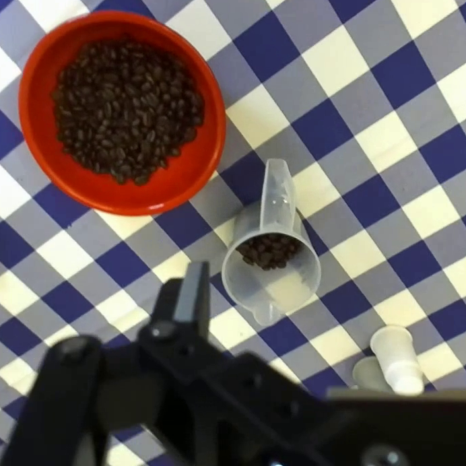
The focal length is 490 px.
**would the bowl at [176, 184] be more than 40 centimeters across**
no

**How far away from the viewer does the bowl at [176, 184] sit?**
0.434 meters

